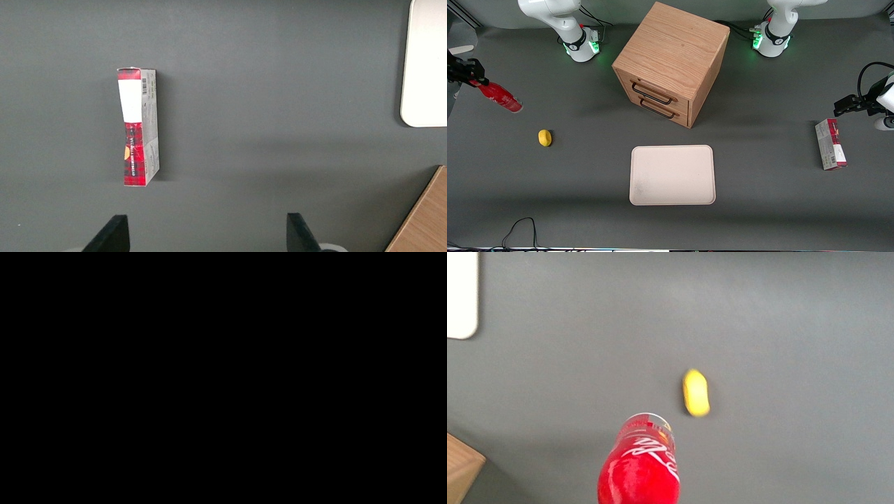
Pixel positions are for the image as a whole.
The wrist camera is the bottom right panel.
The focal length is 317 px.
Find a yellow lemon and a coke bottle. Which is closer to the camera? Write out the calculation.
Yellow lemon: at (695, 392), depth ≈ 59.6 cm
Coke bottle: at (637, 478), depth ≈ 16.0 cm
Depths: 16.0 < 59.6
Closer: coke bottle
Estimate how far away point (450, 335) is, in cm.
61.1
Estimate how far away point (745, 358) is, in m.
0.625
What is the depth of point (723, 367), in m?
0.629
